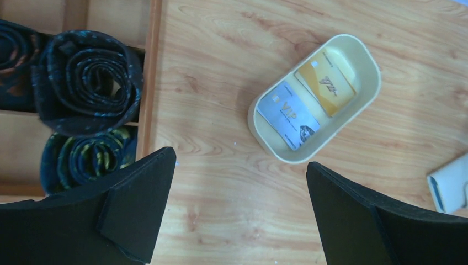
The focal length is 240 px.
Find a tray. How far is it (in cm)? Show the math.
Position in the image: (364, 61)
Endpoints: (261, 146), (371, 56)
Span in the image = √((371 - 261)² + (146 - 56)²) = 142 px
Physical span ≈ 19.4 cm
Distance = focal length × physical span / span in the image = 240 × 19.4 / 142 = 32.8 cm
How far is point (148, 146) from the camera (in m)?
0.292
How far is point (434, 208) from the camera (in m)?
0.404
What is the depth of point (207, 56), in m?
0.317
